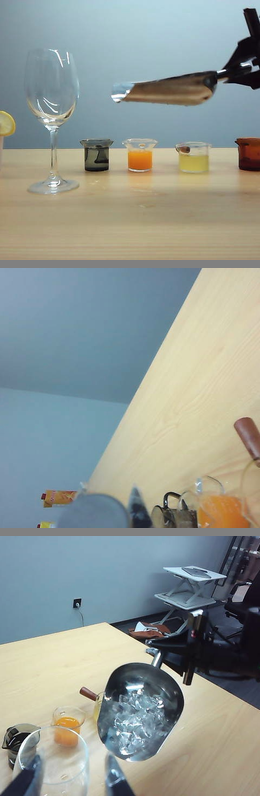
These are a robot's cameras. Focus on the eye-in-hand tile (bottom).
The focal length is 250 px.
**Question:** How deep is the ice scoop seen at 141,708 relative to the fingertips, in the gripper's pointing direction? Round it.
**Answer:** 0.23 m

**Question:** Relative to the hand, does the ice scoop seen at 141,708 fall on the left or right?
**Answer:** right

